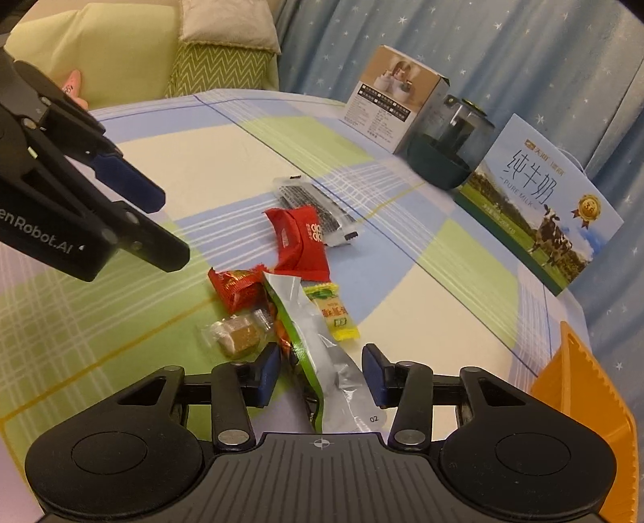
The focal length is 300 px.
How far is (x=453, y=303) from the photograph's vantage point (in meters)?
0.270

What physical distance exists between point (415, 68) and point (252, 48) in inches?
32.94

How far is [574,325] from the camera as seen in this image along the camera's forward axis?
39.8 centimetres

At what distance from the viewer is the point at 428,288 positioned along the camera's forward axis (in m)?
0.269

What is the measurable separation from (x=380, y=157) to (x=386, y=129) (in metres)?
0.083

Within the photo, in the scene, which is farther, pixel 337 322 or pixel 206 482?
pixel 337 322

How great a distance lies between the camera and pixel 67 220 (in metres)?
0.065

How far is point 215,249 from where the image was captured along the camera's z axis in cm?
19.8

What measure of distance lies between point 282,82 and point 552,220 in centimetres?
129.9

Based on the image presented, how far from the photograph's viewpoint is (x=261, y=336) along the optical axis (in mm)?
160

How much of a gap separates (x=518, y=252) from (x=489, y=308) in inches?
9.33

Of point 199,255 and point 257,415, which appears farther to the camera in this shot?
point 199,255

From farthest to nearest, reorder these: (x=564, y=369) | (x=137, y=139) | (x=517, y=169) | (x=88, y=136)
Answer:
(x=517, y=169) > (x=137, y=139) > (x=564, y=369) > (x=88, y=136)

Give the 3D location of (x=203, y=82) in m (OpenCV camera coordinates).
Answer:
(-0.436, -0.731, 0.886)

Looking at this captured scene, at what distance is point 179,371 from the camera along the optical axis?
8.5 centimetres

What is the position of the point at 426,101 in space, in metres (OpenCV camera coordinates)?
(0.185, -0.313, 0.444)

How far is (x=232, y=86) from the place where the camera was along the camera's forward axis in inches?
37.17

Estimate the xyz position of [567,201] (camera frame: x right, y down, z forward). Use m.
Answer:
(0.410, -0.129, 0.365)

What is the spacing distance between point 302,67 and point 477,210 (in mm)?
1110

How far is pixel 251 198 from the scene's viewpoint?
0.252 metres

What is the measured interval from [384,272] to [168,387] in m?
0.211

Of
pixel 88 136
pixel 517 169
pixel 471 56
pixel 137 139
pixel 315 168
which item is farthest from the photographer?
pixel 471 56

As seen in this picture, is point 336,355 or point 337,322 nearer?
point 336,355
